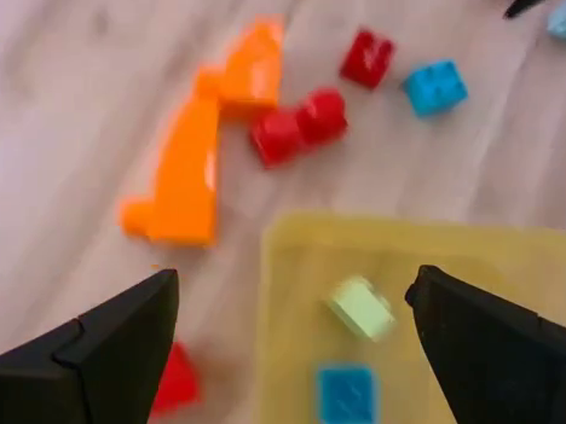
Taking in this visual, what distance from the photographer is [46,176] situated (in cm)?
25.7

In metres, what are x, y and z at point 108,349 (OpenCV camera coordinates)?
(-0.031, 0.024, 0.066)

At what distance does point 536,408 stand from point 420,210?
231mm

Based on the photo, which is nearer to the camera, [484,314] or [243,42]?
[484,314]

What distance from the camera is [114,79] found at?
27.7 centimetres

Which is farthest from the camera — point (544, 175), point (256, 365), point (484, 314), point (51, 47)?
point (544, 175)

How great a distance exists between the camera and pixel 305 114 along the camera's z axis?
0.256 meters

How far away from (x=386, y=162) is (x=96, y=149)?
0.681ft

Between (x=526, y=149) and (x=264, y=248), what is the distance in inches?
8.52

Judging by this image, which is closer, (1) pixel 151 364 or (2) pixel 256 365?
(1) pixel 151 364

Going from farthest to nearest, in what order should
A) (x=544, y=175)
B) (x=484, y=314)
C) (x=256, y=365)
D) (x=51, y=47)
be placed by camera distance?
(x=544, y=175) > (x=51, y=47) > (x=256, y=365) > (x=484, y=314)

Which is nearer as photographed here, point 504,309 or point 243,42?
point 504,309

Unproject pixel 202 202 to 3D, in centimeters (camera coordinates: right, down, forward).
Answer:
(-4.9, -0.6, 23.7)

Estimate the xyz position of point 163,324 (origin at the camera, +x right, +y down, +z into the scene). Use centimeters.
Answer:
(-2.9, 2.7, 9.2)

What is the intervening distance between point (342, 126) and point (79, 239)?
0.632ft

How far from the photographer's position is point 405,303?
27.2 cm

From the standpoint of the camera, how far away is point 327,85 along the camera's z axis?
0.299 meters

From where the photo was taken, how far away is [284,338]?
25.7 cm

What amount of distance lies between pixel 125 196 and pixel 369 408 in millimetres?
206

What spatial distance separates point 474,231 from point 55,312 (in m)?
0.292

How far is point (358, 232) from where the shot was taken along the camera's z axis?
27.8 centimetres

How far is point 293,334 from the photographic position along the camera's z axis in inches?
10.16

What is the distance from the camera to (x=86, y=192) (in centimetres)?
25.9
